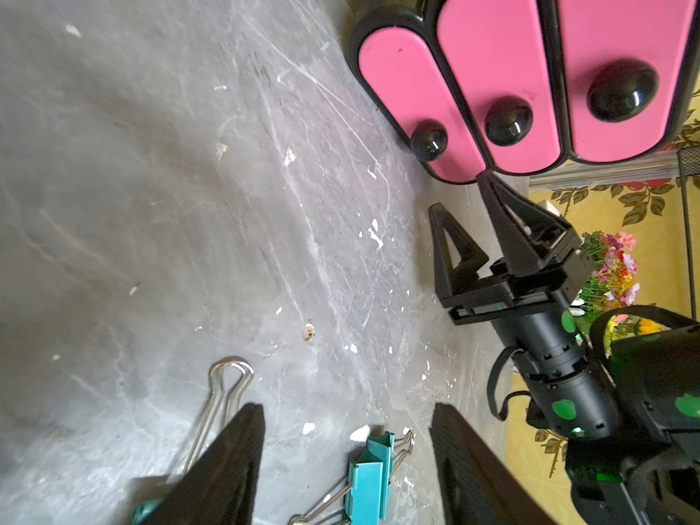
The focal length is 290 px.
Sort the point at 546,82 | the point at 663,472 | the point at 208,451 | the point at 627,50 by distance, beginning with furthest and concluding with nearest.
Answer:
the point at 663,472, the point at 546,82, the point at 627,50, the point at 208,451

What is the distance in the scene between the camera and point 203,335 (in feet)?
0.460

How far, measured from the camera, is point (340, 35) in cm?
20.8

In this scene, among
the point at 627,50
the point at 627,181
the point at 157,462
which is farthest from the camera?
the point at 627,181

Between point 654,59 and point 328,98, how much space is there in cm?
18.7

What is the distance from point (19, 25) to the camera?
0.091 m

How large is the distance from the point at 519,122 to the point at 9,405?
0.283 meters

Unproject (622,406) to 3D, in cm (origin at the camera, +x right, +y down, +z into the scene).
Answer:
(20.6, 10.2, 23.0)

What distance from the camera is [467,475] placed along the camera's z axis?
7.0 centimetres

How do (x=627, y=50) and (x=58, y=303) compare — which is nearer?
(x=58, y=303)

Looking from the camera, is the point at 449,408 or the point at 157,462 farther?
the point at 157,462

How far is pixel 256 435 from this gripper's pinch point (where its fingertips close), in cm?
2.9

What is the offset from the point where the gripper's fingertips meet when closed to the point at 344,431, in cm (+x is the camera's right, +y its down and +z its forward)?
(-0.2, 7.1, 12.7)

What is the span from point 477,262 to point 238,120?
0.239 metres

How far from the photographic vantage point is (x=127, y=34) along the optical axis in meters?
0.113

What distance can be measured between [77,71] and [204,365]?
122 millimetres

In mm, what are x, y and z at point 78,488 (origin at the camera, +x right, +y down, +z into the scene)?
(-100, 78, 107)

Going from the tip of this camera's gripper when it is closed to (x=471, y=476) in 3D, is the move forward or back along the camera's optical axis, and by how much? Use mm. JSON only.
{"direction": "back", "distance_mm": 28}

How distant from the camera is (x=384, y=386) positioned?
0.264m

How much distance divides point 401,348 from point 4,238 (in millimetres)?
267

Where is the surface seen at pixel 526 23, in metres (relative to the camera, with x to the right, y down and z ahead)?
(0.096, -0.122, 0.159)

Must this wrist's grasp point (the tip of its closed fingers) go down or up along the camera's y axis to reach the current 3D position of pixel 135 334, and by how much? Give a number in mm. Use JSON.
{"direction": "up", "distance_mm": 20}

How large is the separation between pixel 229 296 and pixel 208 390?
4.4 centimetres

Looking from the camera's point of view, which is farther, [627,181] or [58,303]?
[627,181]

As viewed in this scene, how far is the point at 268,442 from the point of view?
171 mm

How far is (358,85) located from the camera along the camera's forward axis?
0.743ft

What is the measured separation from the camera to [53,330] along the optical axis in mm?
100
